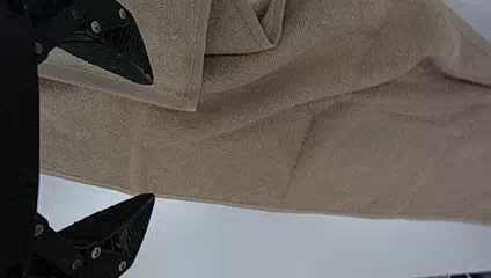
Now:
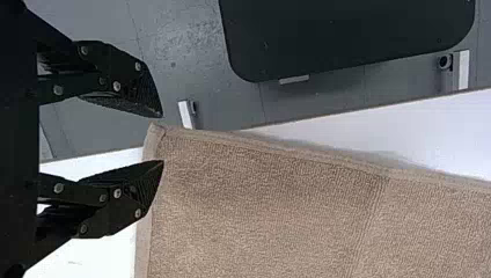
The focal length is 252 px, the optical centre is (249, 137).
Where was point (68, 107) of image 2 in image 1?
out of view
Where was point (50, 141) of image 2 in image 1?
out of view
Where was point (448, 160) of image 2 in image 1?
out of view
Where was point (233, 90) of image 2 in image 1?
out of view
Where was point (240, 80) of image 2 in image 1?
out of view
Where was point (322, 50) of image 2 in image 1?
out of view
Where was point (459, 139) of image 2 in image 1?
out of view
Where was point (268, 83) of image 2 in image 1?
out of view
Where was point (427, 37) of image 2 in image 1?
out of view
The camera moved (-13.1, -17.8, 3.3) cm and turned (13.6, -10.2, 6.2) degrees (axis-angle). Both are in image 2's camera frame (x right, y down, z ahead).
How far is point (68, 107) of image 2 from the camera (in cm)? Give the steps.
Same point in image 1: out of view, so can't triangulate
Depth ≈ 99.6 cm
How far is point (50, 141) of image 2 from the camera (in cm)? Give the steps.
Same point in image 1: out of view, so can't triangulate
Depth ≈ 103.5 cm
